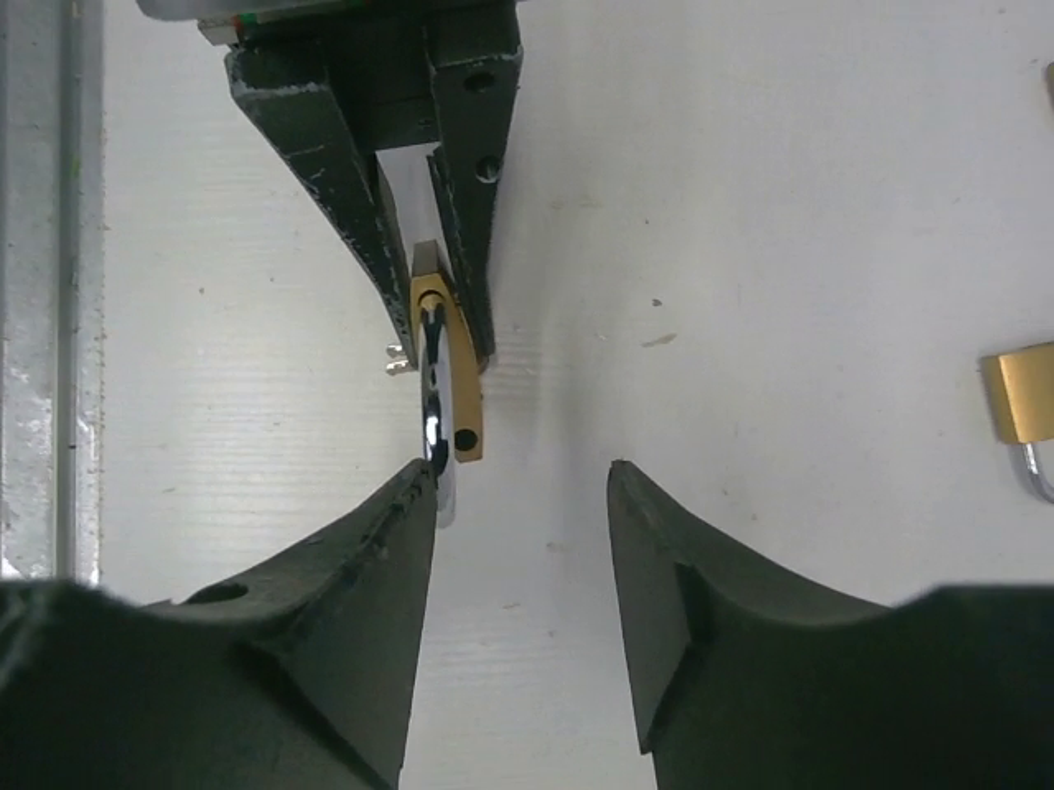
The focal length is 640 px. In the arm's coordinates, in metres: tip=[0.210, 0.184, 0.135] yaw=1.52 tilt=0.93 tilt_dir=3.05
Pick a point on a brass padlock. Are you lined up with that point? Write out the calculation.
Brass padlock: at (1018, 377)
Going straight down, the gripper lands at: (509, 455)
Gap right in the image ≈ 0.216 m
Gap up in the image ≈ 0.034 m
Image right, in the arm's axes = (cos(yaw), sin(yaw)) = (cos(1.52), sin(1.52)) = (0.051, 0.999)
Image up, in the arm's axes = (-sin(yaw), cos(yaw)) = (-0.999, 0.051)
Move = gap right × image right + gap up × image up = 0.216 × (0.051, 0.999) + 0.034 × (-0.999, 0.051) = (-0.023, 0.218) m
New position = tip + move = (0.210, 0.184) + (-0.023, 0.218) = (0.187, 0.402) m
Length of the move = √((-0.023)² + 0.218²) = 0.219 m
Lined up (within 0.02 m)? 0.219 ≥ 0.02, so no
